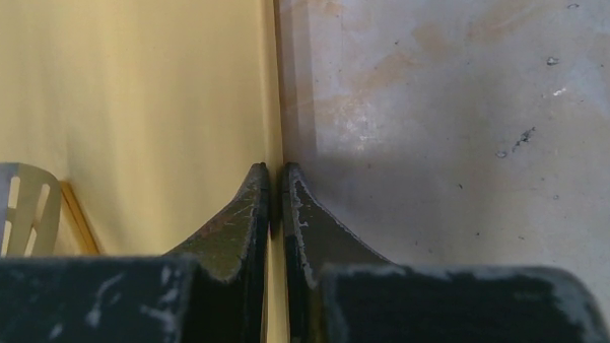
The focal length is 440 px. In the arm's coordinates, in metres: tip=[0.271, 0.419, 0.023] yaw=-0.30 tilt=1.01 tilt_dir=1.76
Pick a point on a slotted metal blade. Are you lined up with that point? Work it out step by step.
Slotted metal blade: pixel (3, 206)
Where the gripper would land if lowered straight down: (286, 171)
Error right in the image ≈ -0.145 m
Error up in the image ≈ -0.027 m
Image right, in the arm's axes = (cos(yaw), sin(yaw)) = (cos(-0.30), sin(-0.30)) = (0.955, -0.296)
Image up, in the arm's axes = (-sin(yaw), cos(yaw)) = (0.296, 0.955)
Move = error right × image right + error up × image up = -0.145 × (0.955, -0.296) + (-0.027) × (0.296, 0.955) = (-0.146, 0.017) m
Goal = tip + move = (0.271, 0.419) + (-0.146, 0.017) = (0.125, 0.436) m
Distance to move = √((-0.146)² + 0.017²) = 0.147 m
Lined up (within 0.02 m)? 0.147 ≥ 0.02, so no
